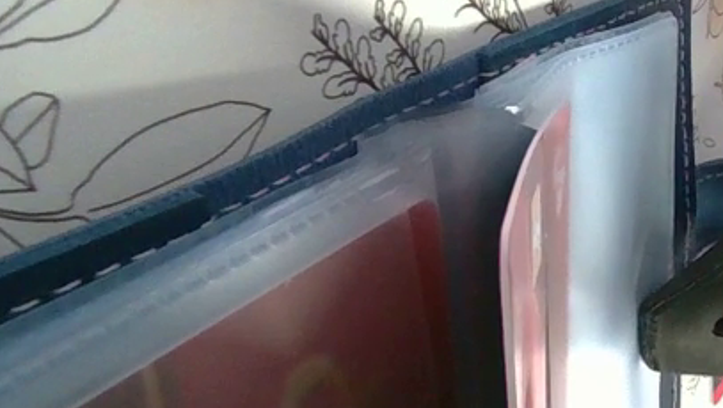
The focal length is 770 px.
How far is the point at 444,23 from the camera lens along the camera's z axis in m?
0.095

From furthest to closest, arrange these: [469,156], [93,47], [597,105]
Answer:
[597,105] → [469,156] → [93,47]

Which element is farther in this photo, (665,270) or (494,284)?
(665,270)

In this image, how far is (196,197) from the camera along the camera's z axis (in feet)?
0.250

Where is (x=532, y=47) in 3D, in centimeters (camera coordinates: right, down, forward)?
(2.4, -2.2, 10.7)

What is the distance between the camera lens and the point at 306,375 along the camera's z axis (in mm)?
85

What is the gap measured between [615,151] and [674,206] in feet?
0.093

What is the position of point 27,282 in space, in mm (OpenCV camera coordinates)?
(-26, 6, 67)

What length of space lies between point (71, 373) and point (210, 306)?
13 mm

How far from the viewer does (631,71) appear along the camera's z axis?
125 mm

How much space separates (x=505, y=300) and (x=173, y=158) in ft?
0.150

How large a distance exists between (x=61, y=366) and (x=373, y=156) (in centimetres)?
3.8

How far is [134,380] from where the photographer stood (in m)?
0.073

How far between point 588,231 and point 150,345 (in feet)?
0.251

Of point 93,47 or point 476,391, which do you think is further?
point 476,391

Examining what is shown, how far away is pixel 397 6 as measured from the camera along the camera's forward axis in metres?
0.090

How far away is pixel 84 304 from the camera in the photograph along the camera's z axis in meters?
0.070

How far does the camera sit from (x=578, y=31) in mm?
114

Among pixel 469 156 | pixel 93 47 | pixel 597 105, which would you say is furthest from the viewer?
pixel 597 105

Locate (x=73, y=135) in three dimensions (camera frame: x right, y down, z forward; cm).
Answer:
(-2.3, -0.5, 6.9)

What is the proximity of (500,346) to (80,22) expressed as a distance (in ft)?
0.225

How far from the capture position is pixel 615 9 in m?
0.120

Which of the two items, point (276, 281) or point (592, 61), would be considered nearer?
point (276, 281)
